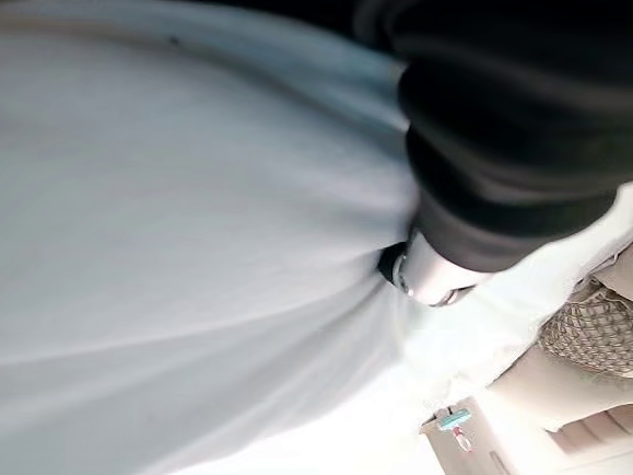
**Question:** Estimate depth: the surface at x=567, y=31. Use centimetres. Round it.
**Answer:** The depth is 9 centimetres.

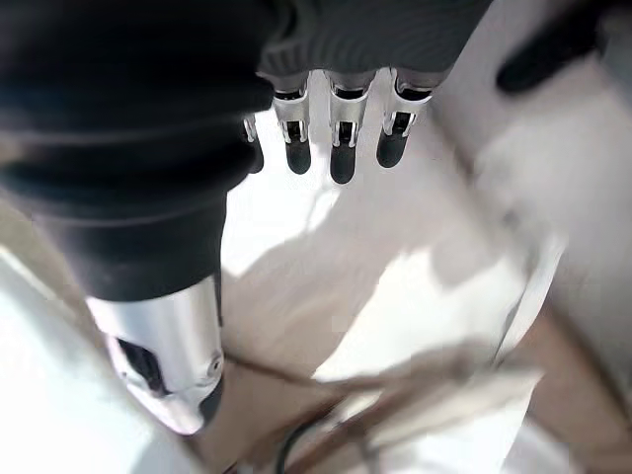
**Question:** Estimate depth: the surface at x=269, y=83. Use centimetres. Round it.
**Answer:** The depth is 7 centimetres.

